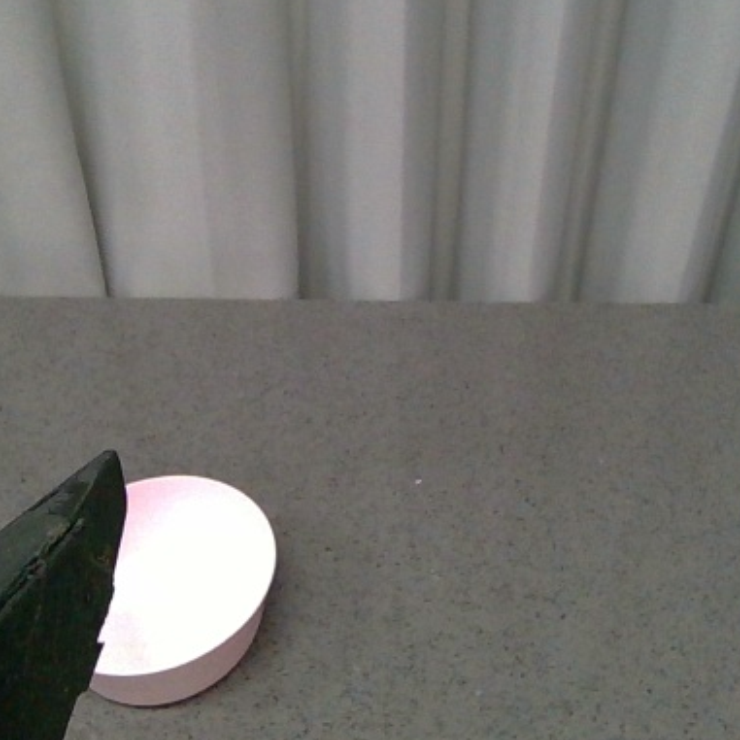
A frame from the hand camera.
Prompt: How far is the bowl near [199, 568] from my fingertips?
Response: Roughly 38.0cm.

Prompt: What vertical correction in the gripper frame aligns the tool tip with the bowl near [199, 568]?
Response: 28.6cm down.

